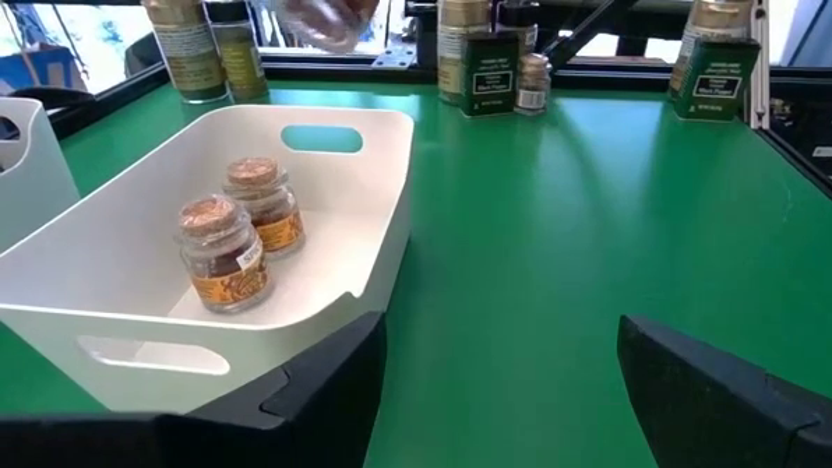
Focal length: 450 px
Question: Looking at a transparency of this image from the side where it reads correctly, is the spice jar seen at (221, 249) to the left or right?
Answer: left

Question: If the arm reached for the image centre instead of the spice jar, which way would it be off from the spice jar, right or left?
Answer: right

